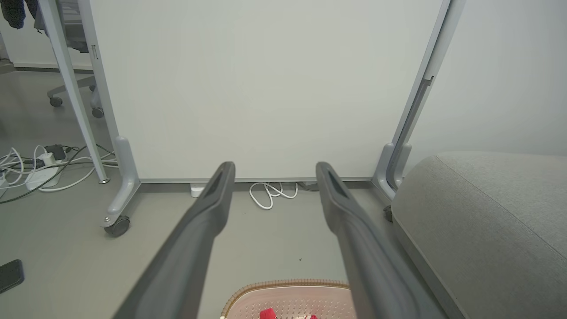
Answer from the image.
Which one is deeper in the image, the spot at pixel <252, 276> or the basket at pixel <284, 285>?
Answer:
The spot at pixel <252, 276> lies farther out.
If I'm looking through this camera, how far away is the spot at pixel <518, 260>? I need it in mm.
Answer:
Somewhere near 337 millimeters.
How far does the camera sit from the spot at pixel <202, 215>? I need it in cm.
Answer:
The depth is 7.5 centimeters.
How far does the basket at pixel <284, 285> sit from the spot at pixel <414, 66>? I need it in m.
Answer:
I get 0.751 meters.
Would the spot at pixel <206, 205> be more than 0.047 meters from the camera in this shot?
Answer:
yes
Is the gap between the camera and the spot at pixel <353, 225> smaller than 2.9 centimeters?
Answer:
no
